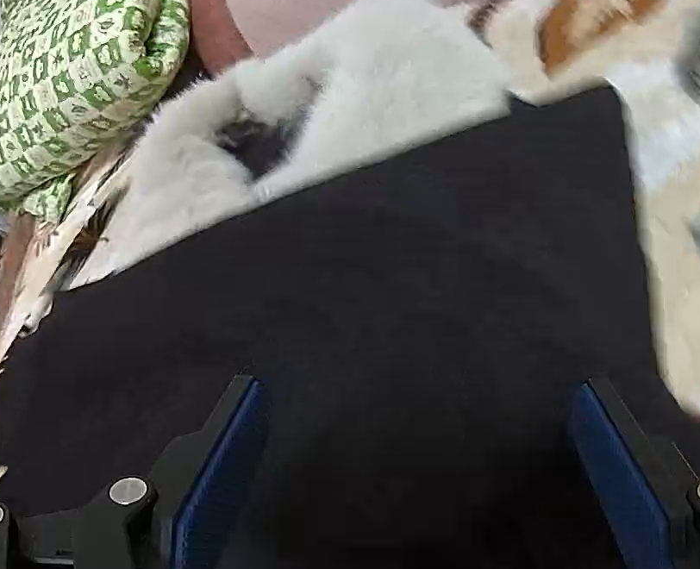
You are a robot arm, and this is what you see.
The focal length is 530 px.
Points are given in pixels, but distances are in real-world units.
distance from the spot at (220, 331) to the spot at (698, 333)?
0.208 m.
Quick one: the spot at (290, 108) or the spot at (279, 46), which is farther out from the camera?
The spot at (279, 46).
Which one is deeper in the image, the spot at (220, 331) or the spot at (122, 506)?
The spot at (220, 331).
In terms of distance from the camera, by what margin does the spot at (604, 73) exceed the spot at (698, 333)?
0.120 m.
